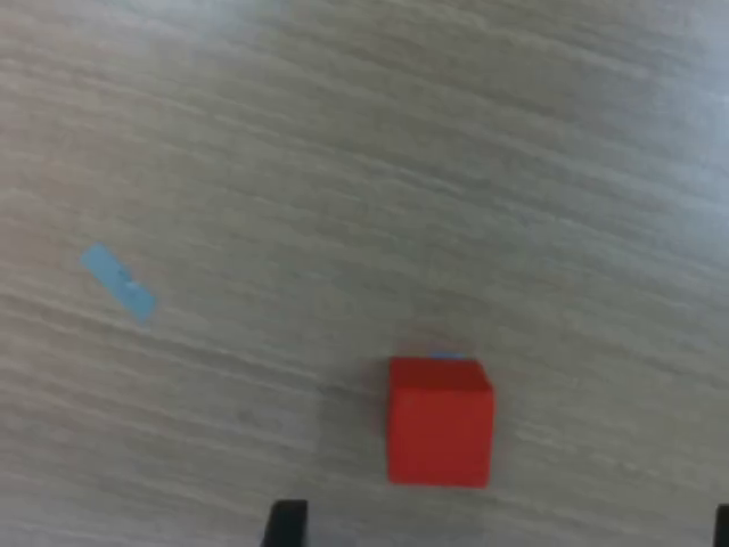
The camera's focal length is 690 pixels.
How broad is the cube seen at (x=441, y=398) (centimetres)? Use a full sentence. The width of the cube seen at (x=441, y=398) is 2.5 cm.
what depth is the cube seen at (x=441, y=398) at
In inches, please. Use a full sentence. The cube seen at (x=441, y=398) is at a depth of 6.7 in.
